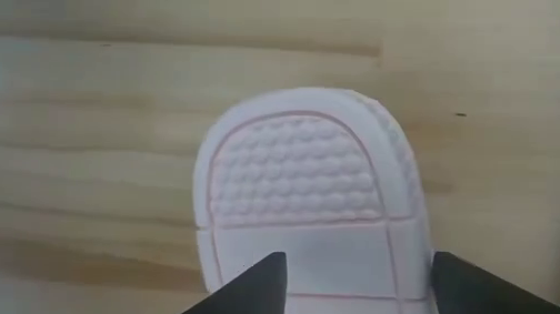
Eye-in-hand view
1. Does the ray from the fingers go within 0.05 meters of the pale pink slide?
Yes.
2. Give the along-axis distance from the fingertip plane to the pale pink slide.
The approach-axis offset between the TCP and the pale pink slide is 0.02 meters.
